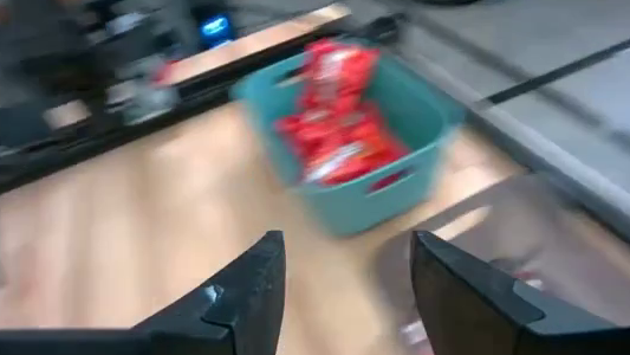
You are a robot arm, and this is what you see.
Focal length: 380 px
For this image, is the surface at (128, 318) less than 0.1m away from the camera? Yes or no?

no

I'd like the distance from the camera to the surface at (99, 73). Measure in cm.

45.2

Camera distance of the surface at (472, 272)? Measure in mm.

78

